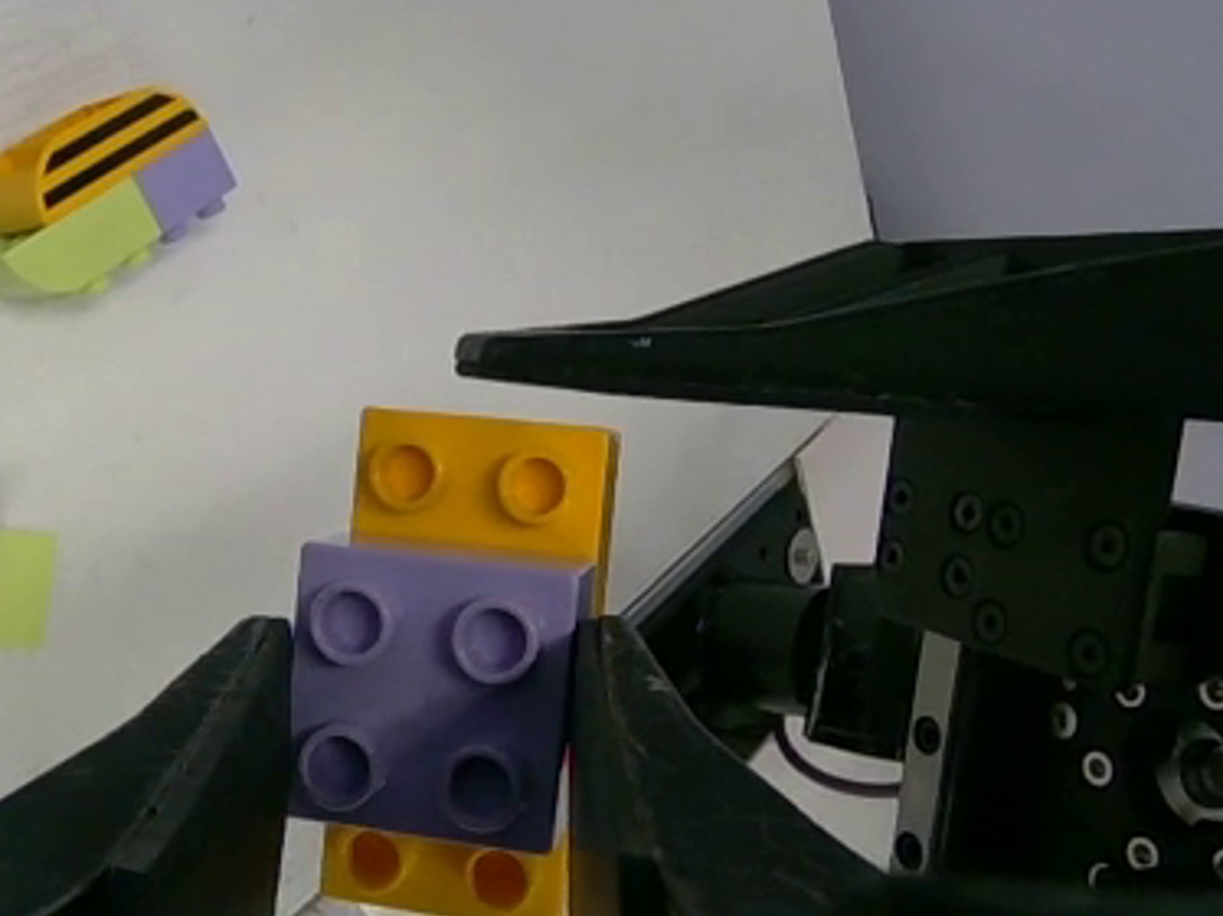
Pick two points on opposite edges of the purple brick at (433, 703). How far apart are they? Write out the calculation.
Physical size ≈ 3.2 cm
Opposite edges: (421, 832), (447, 555)
Apparent size = √((447 - 421)² + (832 - 555)²) = 278 px
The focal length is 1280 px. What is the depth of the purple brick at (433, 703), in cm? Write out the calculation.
Depth = focal length × physical size / apparent size = 1280 × 3.2 / 278 = 14.7 cm
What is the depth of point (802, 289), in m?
0.189
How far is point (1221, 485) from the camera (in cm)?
73.2
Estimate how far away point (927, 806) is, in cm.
20.8
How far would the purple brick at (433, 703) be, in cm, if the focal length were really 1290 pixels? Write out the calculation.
Depth = focal length × physical size / apparent size = 1290 × 3.2 / 278 = 14.8 cm
